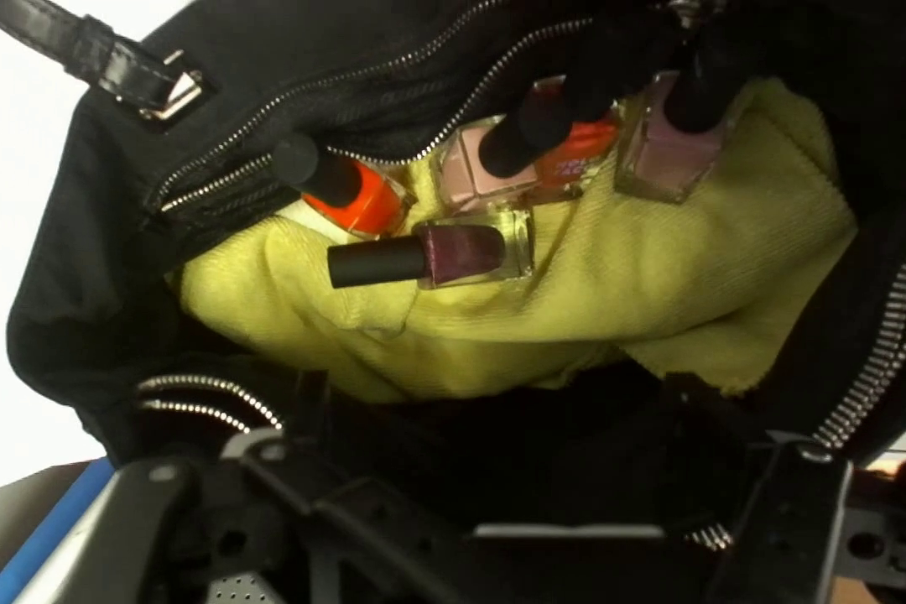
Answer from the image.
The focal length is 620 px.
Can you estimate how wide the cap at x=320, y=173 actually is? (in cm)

1.4 cm

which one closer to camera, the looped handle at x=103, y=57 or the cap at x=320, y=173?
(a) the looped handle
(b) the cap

a

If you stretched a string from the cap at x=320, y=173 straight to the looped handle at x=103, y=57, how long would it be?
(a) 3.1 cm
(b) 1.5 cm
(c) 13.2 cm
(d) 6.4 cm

d

